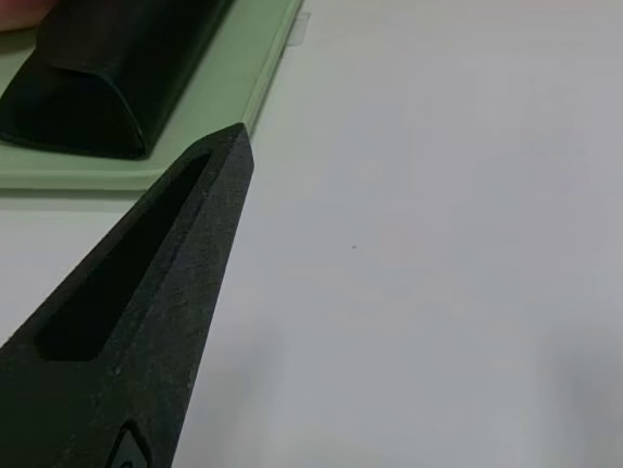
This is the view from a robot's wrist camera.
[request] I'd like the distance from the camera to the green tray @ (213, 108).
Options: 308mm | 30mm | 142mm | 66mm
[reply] 308mm
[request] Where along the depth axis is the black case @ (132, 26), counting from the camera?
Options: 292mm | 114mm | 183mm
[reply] 292mm
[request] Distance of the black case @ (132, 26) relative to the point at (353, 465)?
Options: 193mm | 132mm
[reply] 193mm
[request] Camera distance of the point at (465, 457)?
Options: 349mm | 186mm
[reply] 186mm
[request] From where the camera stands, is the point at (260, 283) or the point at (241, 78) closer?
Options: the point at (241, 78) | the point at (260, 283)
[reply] the point at (260, 283)
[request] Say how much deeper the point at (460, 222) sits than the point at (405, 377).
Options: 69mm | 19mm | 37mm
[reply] 37mm
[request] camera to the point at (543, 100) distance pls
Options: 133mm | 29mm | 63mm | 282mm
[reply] 282mm
